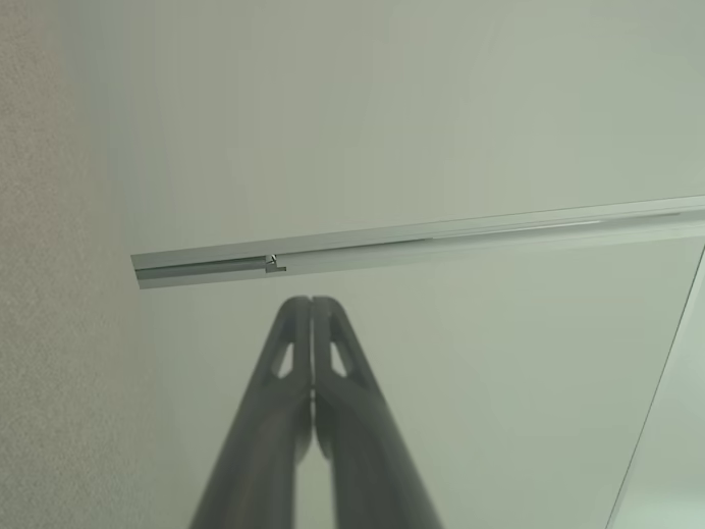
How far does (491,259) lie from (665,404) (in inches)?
15.74

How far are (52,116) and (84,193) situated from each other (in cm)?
5.6

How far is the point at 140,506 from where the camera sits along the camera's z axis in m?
0.370

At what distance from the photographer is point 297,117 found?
50.2 cm

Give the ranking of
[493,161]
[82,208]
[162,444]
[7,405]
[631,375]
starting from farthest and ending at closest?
[631,375] > [493,161] > [162,444] > [82,208] > [7,405]

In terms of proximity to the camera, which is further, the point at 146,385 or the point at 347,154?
the point at 347,154

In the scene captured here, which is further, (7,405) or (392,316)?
(392,316)

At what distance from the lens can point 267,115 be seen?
1.632 ft

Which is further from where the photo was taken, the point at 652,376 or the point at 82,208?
the point at 652,376

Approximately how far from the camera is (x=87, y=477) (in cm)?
29.0

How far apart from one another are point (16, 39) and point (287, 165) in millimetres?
283

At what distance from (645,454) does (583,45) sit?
25.65 inches

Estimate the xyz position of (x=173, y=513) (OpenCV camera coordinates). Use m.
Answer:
(-0.168, 0.235, 0.452)

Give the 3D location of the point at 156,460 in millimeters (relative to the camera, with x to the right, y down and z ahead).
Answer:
(-170, 170, 417)

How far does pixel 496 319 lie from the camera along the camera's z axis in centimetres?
65.0

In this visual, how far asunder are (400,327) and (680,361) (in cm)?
41.3

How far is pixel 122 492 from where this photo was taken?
33.7cm

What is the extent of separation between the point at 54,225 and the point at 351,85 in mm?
313

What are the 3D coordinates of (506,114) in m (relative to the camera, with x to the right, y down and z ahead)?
(0.159, -0.155, 0.529)

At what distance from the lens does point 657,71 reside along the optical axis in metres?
0.530

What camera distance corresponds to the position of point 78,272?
0.314 m

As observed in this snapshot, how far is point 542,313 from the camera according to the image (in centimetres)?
65.4

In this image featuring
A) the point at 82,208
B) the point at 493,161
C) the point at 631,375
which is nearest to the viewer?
the point at 82,208
